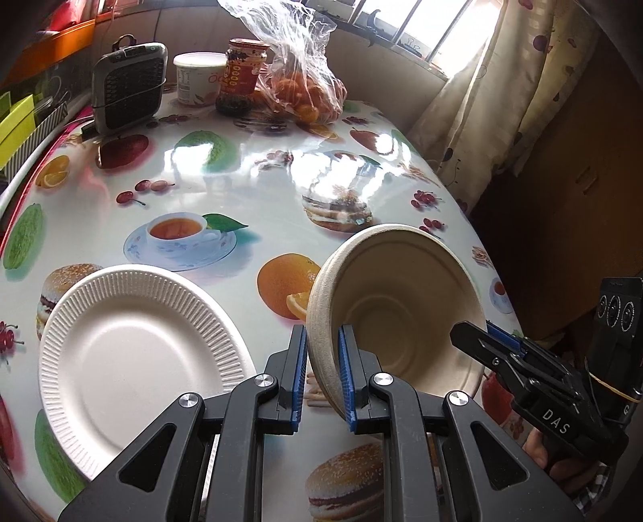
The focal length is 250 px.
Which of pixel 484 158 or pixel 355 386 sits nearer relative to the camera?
pixel 355 386

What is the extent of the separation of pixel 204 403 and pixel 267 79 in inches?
19.26

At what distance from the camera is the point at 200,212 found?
221mm

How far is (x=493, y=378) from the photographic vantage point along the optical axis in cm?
24.2

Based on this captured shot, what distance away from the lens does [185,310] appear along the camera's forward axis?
0.149 meters

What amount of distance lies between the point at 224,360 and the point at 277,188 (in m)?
0.203

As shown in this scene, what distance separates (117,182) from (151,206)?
69 mm

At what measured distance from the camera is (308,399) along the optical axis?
6.69 inches

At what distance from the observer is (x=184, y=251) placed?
19.5cm

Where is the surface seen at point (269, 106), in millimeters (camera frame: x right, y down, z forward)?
(-88, -285, 358)

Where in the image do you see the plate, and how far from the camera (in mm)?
(136, 341), 142 mm

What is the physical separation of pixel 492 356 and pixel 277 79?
1.586 ft

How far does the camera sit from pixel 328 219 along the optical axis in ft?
0.904

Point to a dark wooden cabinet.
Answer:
(570, 169)

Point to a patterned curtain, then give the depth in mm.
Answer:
(494, 105), 393 mm

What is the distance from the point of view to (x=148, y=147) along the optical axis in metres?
0.239

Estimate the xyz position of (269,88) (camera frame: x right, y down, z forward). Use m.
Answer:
(-0.091, -0.324, 0.350)

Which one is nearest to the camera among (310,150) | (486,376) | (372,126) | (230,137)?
(486,376)

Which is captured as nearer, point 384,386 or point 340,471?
point 384,386

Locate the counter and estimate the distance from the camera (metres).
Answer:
(249, 176), 0.269 metres

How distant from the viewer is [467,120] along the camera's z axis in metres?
0.454
